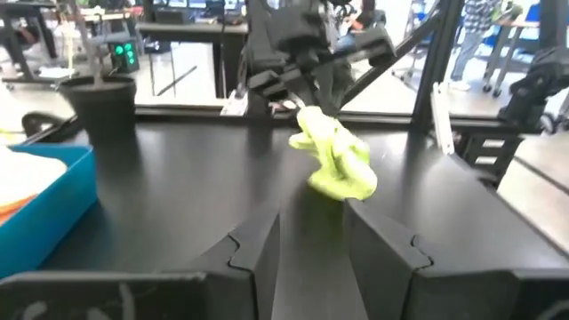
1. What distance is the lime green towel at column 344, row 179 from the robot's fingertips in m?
Approximately 0.242 m.
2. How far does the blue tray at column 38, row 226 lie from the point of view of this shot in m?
Approximately 0.265 m.
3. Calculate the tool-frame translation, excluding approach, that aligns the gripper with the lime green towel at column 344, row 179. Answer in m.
Right by 0.058 m, then down by 0.080 m.
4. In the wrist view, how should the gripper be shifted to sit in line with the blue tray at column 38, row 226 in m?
Left by 0.242 m, then down by 0.091 m.
